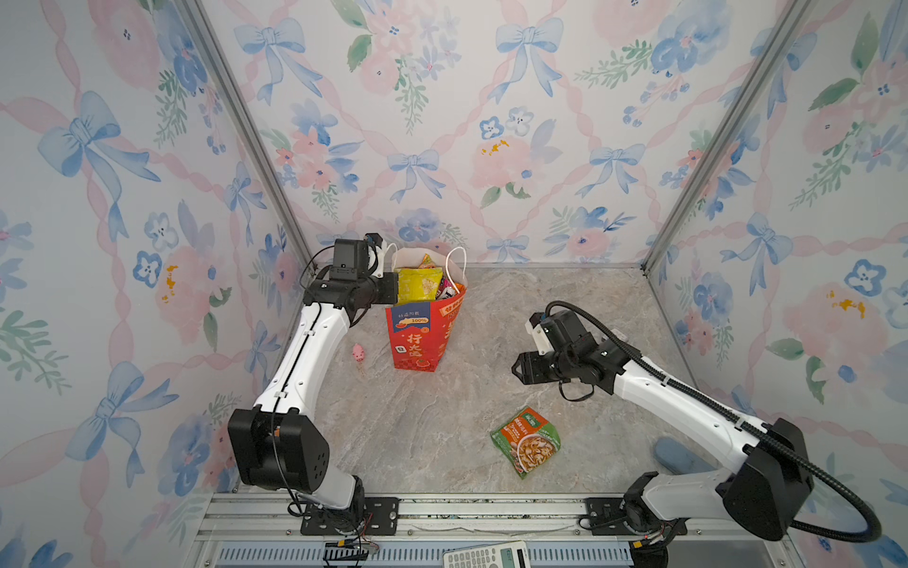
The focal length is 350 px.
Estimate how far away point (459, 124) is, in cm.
91.0
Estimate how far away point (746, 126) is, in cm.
85.5
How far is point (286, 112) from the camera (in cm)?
87.7
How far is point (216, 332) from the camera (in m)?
0.78
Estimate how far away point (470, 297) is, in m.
1.15
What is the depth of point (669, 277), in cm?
117.7
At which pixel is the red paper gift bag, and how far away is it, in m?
(422, 332), 0.858 m
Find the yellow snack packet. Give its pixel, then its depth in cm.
(415, 285), 86.5 cm
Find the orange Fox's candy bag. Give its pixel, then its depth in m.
(445, 289), 0.875 m
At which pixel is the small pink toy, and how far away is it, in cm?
(358, 352), 98.7 cm
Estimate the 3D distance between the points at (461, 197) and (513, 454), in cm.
72.9
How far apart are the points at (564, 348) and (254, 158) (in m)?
0.91
